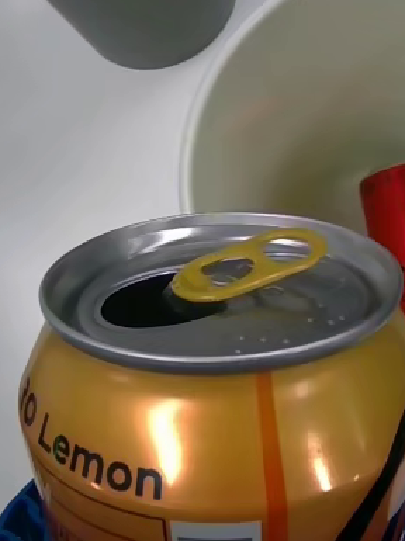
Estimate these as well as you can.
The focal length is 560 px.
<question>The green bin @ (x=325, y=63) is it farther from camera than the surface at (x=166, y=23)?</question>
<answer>No.</answer>
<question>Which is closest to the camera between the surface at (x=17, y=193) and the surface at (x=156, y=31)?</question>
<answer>The surface at (x=156, y=31).</answer>
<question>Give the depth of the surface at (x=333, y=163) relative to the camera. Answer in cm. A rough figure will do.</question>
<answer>41 cm.</answer>
